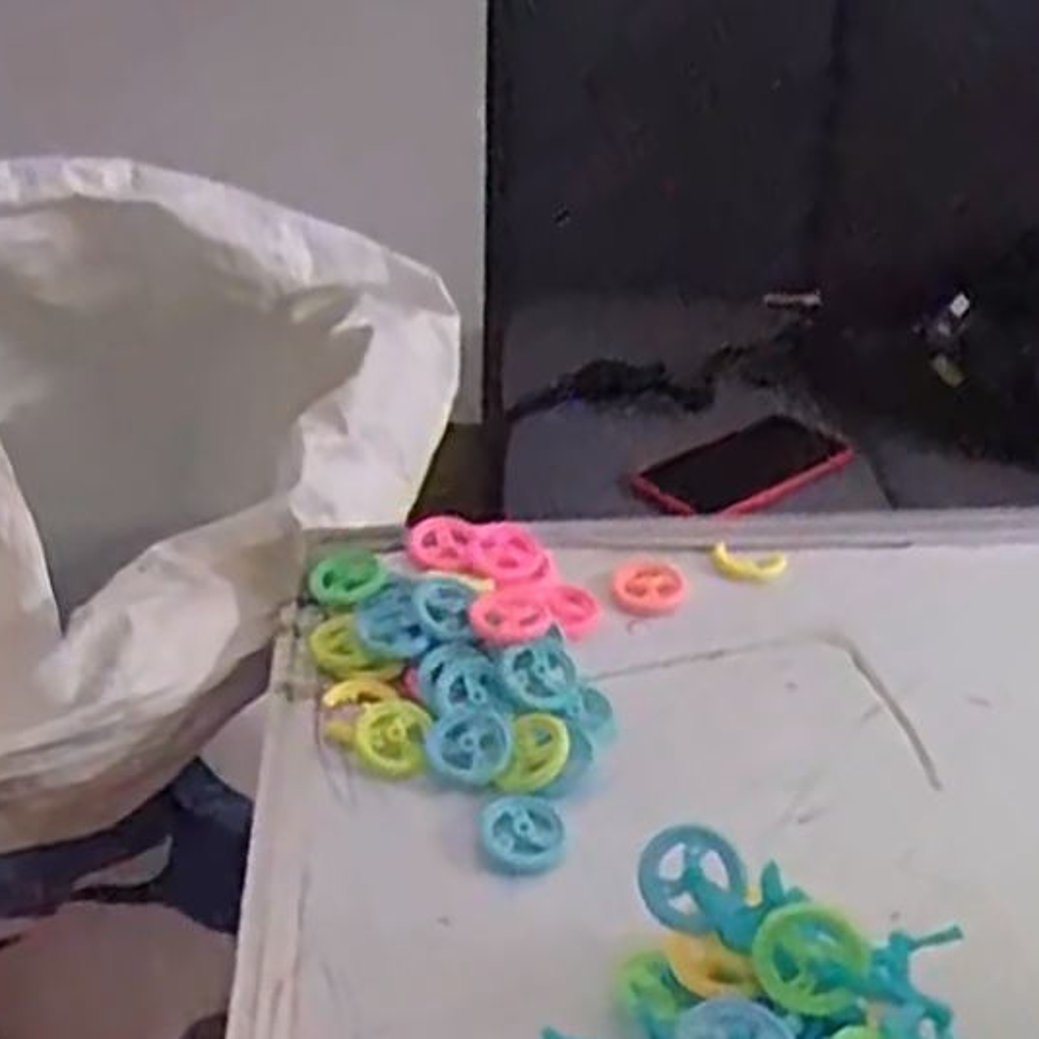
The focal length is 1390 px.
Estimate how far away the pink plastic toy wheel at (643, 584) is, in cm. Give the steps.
Edge pixels: (609, 588), (686, 588)
True size ~ 3.1 cm
Apparent size = 686 - 609 = 77 px
Depth = focal length * true size / apparent size = 1390 * 3.1 / 77 = 56.0 cm
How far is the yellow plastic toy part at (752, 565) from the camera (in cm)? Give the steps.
Edge pixels: (708, 555), (787, 567)
True size ~ 3.3 cm
Apparent size = sqrt((787 - 708)**2 + (567 - 555)**2) = 80 px
Depth = focal length * true size / apparent size = 1390 * 3.3 / 80 = 57.3 cm
